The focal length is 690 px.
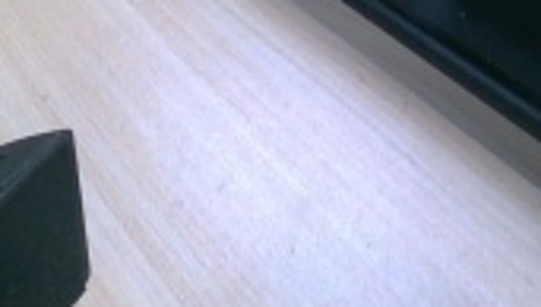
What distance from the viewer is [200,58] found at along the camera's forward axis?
193mm

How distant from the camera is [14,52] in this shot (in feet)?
0.676

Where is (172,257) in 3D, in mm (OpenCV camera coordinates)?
(-22, 24, 163)

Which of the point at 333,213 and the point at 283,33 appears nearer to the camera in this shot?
the point at 333,213

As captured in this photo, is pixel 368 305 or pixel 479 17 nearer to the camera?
pixel 368 305

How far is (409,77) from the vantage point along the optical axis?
0.181 metres

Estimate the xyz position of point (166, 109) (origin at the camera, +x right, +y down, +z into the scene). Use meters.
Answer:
(-0.027, -0.012, 0.185)

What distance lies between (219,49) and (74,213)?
108mm

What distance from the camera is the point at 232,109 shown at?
0.599ft

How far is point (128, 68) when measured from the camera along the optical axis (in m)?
0.195

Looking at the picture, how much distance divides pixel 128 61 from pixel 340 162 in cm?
6.9

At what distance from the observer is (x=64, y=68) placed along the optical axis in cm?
19.9

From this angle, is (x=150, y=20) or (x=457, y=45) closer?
(x=457, y=45)

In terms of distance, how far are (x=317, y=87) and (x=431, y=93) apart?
3.0cm

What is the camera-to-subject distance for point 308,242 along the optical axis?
0.161 metres

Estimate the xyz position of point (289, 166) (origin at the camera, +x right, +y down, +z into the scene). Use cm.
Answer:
(0.5, 0.3, 17.1)

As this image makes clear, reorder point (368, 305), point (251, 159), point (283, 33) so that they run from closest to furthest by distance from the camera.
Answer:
point (368, 305) < point (251, 159) < point (283, 33)

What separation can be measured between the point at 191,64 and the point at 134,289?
0.064 meters

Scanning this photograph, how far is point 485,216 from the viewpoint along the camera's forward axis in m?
0.158

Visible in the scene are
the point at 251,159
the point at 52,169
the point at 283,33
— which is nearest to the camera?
the point at 52,169

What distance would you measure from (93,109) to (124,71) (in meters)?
0.014

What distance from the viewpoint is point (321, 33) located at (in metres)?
0.193
